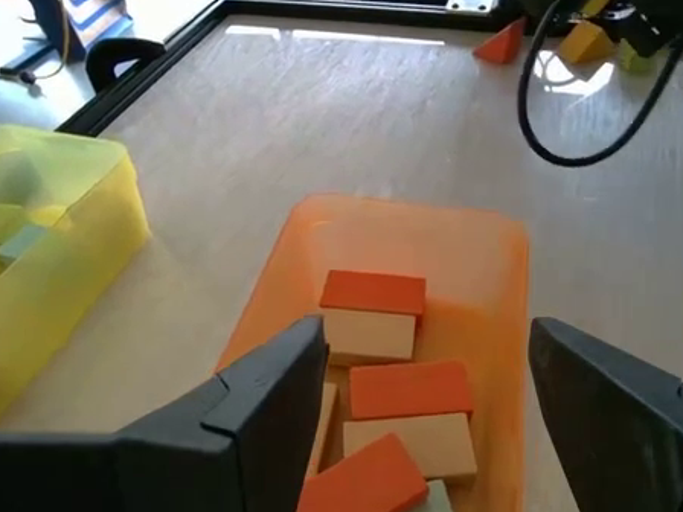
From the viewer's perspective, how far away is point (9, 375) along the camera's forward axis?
280 mm

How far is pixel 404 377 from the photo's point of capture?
0.820 ft

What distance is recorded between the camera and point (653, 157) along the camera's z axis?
38.0 cm

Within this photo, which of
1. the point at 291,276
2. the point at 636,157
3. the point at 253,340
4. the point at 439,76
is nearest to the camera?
the point at 253,340

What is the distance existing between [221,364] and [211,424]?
0.150 m

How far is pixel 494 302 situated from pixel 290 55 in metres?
0.389

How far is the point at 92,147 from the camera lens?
1.099ft

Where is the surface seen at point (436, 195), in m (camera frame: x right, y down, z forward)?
(0.072, -0.045, 0.370)

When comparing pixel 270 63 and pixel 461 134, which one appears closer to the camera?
pixel 461 134

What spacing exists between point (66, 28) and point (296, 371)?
292.5 centimetres

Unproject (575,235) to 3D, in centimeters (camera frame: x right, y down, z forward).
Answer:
(16.2, -1.4, 33.1)

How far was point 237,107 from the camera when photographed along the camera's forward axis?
18.85 inches

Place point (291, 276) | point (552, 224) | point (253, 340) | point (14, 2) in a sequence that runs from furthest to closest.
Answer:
point (14, 2), point (552, 224), point (291, 276), point (253, 340)

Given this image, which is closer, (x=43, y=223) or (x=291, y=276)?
(x=291, y=276)

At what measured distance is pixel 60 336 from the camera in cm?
30.7

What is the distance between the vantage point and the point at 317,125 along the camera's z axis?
0.447 meters

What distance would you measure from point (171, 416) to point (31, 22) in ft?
11.740

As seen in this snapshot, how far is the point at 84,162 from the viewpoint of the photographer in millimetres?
345

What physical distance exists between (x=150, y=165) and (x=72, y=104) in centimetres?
215.7

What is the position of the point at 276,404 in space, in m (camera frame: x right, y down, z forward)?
(-0.010, 0.022, 0.075)

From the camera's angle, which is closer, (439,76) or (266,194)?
(266,194)

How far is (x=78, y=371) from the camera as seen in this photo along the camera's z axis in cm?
29.4

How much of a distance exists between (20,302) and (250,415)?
262 mm
